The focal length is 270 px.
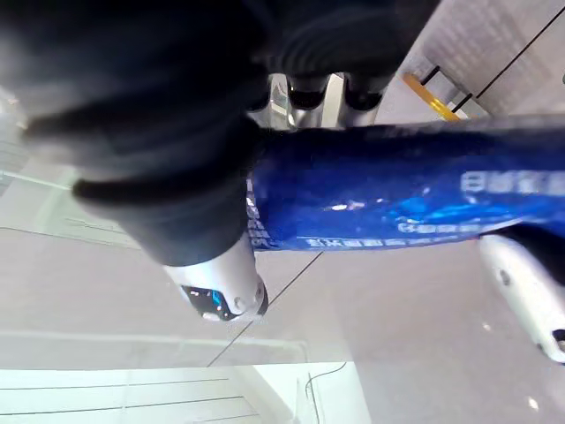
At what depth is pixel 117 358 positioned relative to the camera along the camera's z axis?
0.846 meters

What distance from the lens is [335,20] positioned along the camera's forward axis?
0.179 ft

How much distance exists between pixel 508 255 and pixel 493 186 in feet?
0.105

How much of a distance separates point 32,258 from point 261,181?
61.0 cm

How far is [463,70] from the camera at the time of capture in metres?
0.481

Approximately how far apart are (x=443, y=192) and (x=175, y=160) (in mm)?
74

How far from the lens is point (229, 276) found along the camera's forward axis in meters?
0.095

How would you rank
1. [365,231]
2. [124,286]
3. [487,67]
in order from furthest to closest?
[124,286] > [487,67] > [365,231]

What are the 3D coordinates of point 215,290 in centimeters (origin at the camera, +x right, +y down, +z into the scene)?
(-2.1, 2.4, 9.6)

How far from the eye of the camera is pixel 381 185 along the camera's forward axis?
0.080m

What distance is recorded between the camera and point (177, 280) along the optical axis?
92 millimetres

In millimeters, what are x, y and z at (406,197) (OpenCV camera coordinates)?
(39, -7, 80)

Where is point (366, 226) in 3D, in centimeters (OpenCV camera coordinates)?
(3.0, 0.1, 8.9)

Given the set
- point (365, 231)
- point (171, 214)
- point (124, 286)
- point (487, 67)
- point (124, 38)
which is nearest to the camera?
point (124, 38)

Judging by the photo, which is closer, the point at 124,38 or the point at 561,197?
the point at 124,38

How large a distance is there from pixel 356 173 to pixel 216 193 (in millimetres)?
44

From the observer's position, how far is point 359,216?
3.39 inches

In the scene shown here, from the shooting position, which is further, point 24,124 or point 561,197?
point 561,197

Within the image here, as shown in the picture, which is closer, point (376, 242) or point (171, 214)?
point (171, 214)

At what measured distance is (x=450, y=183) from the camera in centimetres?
7.7

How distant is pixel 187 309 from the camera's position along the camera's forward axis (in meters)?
0.694

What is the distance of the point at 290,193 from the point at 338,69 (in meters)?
0.041
